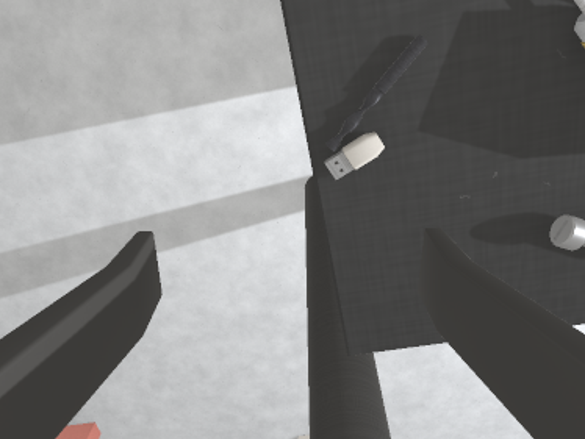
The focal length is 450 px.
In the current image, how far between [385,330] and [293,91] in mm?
841

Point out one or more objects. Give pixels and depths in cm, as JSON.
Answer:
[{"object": "bolt", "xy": [579, 235], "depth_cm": 24.9}, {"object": "plug", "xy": [355, 155], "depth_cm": 24.2}]

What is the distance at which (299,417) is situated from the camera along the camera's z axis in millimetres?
1535

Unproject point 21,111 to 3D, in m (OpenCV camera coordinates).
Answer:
(-0.664, -0.264, 1.086)

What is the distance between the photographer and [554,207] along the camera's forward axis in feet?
0.860

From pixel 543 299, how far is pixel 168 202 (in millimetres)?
1027

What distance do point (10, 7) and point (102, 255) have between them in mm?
646

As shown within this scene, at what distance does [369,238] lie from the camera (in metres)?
0.273

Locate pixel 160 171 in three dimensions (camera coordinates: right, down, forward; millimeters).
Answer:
(-340, -125, 1148)

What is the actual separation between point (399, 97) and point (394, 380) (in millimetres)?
1375

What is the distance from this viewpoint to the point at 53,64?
3.396 ft

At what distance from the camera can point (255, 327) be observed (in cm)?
136.7

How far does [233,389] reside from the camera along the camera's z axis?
1.483m

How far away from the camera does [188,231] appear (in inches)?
48.25

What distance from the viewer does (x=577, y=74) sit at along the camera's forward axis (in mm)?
229
